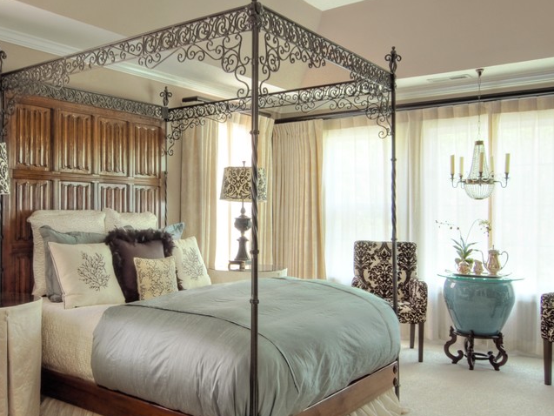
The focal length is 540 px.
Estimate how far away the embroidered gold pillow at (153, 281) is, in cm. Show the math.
Edges: (136, 278), (177, 278)
True span ≈ 27.3 cm
Span in pixels = 177 - 136 = 41 px
Distance from the camera = focal length * true span / span in pixels = 540 * 27.3 / 41 = 359.6 cm
